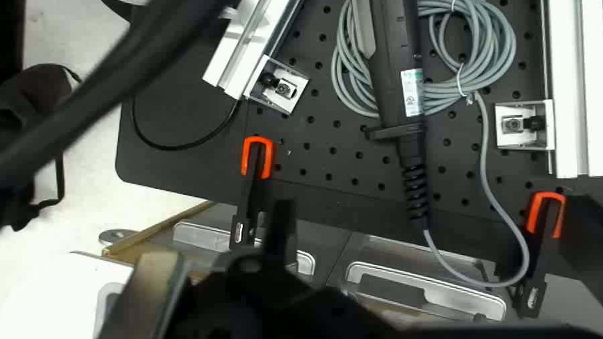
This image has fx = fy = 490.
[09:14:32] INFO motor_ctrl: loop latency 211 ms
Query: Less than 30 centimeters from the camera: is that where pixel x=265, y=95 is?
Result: No
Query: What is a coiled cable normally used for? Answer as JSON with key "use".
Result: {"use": "carrying power or signals"}
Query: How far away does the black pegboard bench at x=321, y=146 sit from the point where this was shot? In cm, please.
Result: 46.0 centimeters
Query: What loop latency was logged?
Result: 211 ms
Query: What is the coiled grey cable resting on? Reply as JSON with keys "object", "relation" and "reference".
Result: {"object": "coiled grey cable", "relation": "on", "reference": "black perforated surface"}
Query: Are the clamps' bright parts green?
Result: No, the clamps' bright parts are orange.
